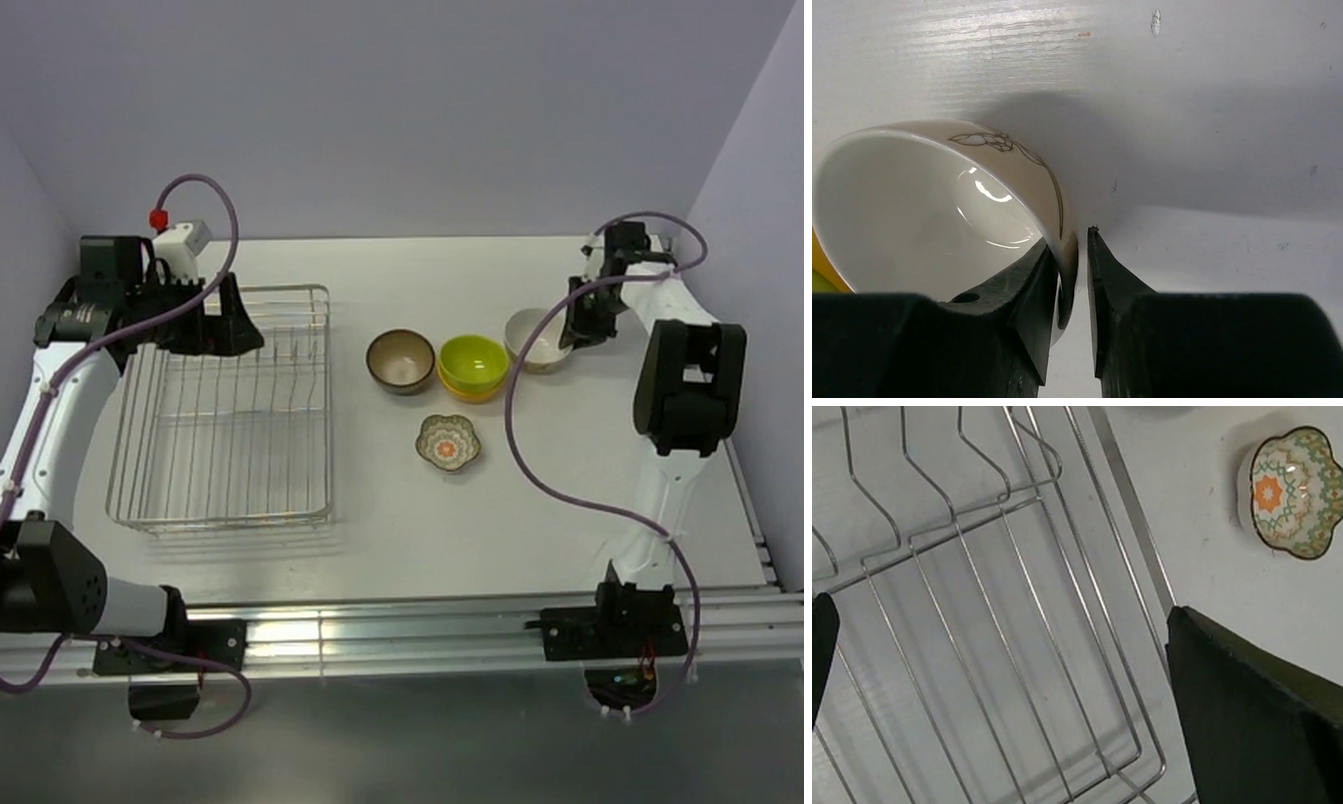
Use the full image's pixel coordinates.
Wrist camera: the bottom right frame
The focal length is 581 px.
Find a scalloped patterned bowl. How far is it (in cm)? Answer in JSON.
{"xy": [1300, 492], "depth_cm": 46.4}
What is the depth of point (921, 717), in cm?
37.0
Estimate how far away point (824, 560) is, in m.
0.346
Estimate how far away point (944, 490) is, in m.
0.371
